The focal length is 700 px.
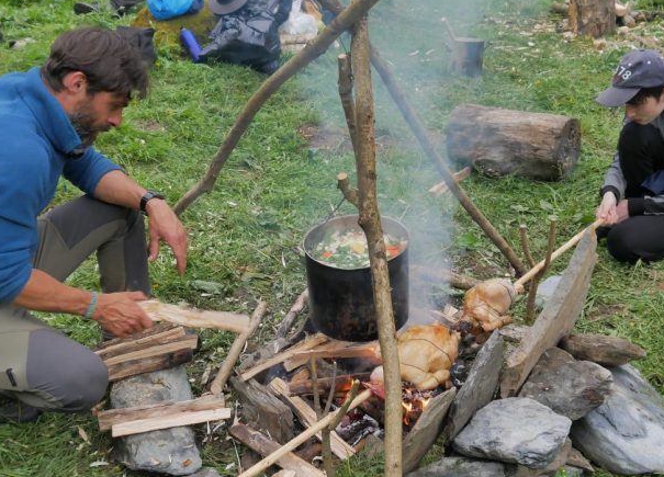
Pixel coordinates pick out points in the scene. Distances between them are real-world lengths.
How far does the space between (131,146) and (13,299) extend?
3639 millimetres

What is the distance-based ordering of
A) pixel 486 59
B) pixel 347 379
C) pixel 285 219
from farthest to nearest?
pixel 486 59, pixel 285 219, pixel 347 379

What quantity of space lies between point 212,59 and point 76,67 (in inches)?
230

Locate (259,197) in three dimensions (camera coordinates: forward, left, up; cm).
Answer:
(613, 63, 36)

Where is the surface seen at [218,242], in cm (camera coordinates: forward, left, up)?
(544, 88, -3)

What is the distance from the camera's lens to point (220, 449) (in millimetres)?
3675

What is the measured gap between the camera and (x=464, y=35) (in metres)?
10.7

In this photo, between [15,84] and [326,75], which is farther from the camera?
[326,75]

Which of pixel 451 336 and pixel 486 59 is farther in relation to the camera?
pixel 486 59

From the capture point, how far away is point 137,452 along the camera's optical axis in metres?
3.47

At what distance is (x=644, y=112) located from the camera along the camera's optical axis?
4.84 metres

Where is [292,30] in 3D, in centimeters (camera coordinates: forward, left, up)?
(916, 52, 272)

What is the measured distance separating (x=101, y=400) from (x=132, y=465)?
518 mm

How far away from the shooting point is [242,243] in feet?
17.9

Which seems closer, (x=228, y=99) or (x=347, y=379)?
(x=347, y=379)

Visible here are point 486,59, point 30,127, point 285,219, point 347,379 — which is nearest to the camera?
point 30,127

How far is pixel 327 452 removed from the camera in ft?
10.6

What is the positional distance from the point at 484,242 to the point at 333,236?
1626 mm

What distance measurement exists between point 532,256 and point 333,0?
263cm

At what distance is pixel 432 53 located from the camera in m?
9.96

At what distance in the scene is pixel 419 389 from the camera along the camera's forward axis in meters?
3.72

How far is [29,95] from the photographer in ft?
10.4

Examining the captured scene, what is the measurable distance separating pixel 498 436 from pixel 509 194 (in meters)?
3.35
